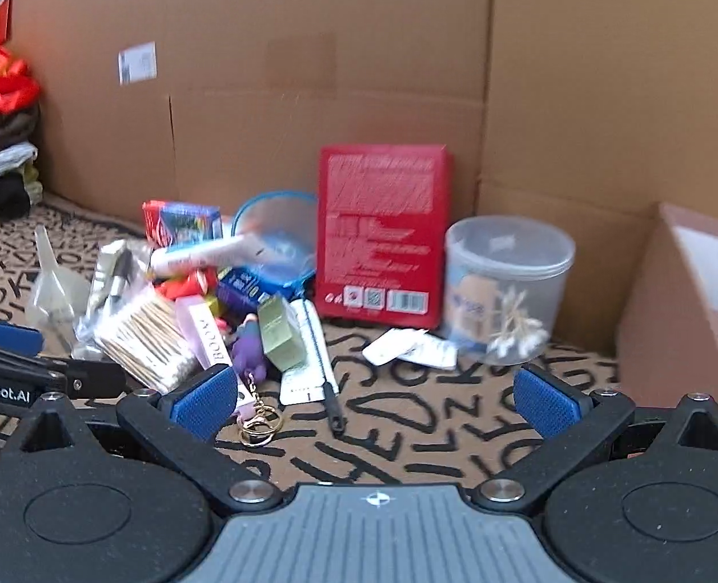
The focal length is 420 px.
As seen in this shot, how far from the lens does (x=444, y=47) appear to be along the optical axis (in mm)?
285

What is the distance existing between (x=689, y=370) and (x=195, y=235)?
0.38 m

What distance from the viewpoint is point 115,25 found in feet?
1.29

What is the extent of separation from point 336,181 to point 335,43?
12.3cm

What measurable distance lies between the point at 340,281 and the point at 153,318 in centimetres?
14.9

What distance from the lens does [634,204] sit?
273 millimetres

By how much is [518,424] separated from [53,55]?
77.0 centimetres

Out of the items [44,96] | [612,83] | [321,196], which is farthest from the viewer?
[44,96]

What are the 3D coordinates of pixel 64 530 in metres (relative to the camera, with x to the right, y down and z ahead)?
(-0.040, 0.033, 0.041)

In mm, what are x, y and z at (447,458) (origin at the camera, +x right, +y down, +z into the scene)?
(50, 97, 231)

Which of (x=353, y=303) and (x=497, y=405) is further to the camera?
(x=353, y=303)

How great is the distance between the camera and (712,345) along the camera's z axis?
132mm

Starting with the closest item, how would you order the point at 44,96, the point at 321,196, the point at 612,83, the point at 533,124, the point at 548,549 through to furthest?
1. the point at 548,549
2. the point at 612,83
3. the point at 533,124
4. the point at 321,196
5. the point at 44,96

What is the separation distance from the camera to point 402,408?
26.7 centimetres

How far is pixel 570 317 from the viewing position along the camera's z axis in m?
0.34

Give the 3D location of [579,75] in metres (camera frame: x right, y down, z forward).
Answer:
(0.159, -0.154, 0.250)

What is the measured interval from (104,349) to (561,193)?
0.36 m

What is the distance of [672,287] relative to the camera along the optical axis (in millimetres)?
203

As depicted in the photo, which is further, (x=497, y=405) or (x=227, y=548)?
(x=497, y=405)

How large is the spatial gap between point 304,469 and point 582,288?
10.17 inches

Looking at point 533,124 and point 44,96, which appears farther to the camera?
point 44,96

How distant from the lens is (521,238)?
29.0 cm

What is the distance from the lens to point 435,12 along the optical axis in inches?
10.77
